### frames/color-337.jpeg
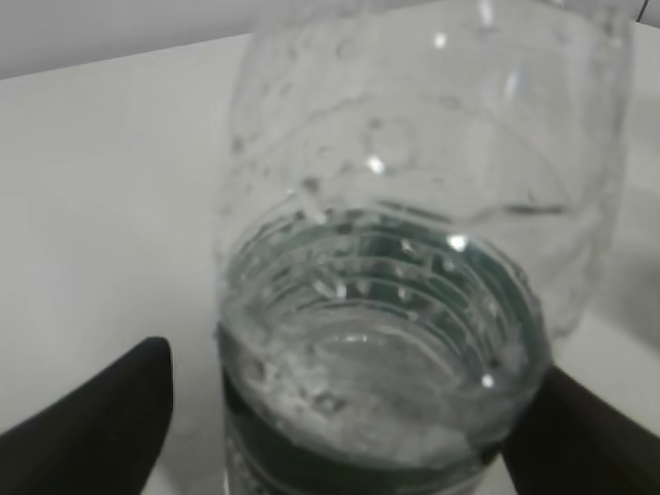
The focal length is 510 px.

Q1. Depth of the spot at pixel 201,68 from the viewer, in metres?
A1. approx. 0.389 m

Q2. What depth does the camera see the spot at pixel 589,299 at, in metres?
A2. approx. 0.219 m

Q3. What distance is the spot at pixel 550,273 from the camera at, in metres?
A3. approx. 0.232 m

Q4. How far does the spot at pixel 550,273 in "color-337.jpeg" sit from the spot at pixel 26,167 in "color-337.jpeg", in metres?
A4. approx. 0.263 m

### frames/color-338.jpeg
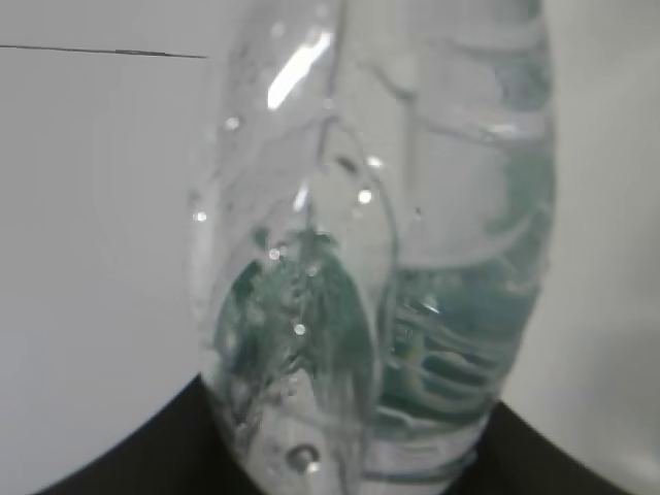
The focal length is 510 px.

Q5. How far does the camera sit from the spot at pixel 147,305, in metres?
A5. approx. 0.385 m

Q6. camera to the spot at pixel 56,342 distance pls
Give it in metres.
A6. approx. 0.371 m

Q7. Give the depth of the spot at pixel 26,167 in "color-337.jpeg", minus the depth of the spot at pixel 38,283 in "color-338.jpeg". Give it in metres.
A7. -0.117 m

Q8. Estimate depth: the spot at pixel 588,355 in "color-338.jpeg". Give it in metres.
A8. approx. 0.222 m

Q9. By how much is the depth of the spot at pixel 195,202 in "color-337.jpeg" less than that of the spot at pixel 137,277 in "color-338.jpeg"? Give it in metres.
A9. 0.139 m

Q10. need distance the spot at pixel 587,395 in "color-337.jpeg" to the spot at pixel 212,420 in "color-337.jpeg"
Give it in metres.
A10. approx. 0.110 m

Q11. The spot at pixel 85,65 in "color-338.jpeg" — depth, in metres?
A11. approx. 0.435 m

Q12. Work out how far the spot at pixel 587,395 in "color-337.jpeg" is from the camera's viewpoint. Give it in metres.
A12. approx. 0.094 m

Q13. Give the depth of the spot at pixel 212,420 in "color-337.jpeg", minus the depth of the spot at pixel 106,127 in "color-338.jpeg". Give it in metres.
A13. -0.261 m

